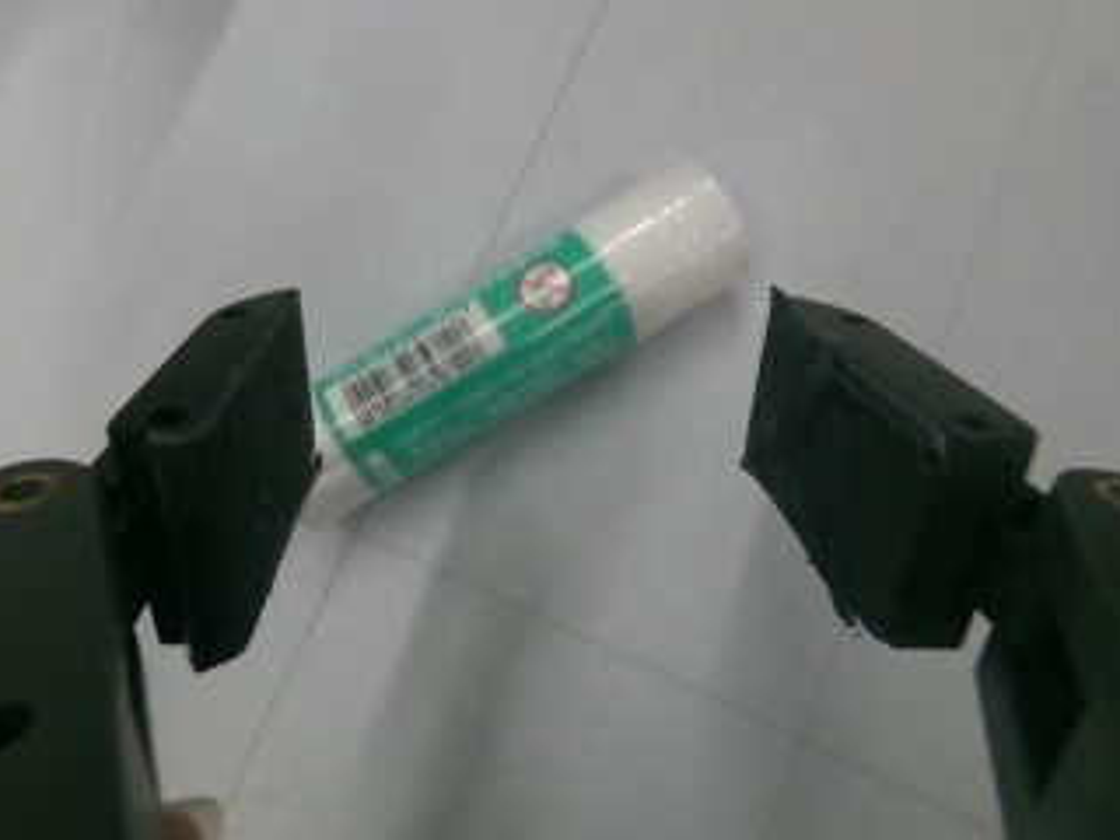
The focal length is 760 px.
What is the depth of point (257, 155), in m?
0.178
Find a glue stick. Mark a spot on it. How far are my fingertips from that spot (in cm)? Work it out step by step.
Where the fingertips would meet: at (516, 387), depth ≈ 10.8 cm
Glue stick: at (649, 253), depth ≈ 13.4 cm
Ahead = object depth - fingertip depth = 13.4 - 10.8 = 2.6 cm
Right of the fingertips ≈ 2.4 cm
Down from the fingertips ≈ -2.5 cm
Distance = √(ahead² + right² + down²) = √(2.6² + 2.4² + (-2.5)²) = 4.3 cm
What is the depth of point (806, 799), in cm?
13.4
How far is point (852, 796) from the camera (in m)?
0.133
